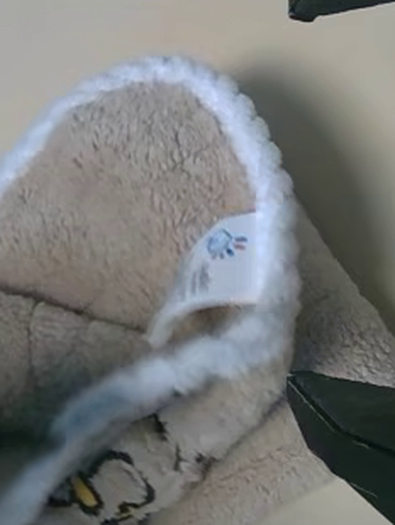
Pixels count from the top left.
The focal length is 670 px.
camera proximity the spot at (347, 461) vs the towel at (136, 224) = the spot at (347, 461)
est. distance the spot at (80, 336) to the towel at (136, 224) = 0.033 m
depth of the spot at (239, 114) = 0.161 m
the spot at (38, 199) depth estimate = 0.196 m
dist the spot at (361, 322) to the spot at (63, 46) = 0.174 m
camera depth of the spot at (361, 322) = 0.160 m
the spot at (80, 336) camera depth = 0.177 m
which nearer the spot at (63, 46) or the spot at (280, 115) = the spot at (280, 115)
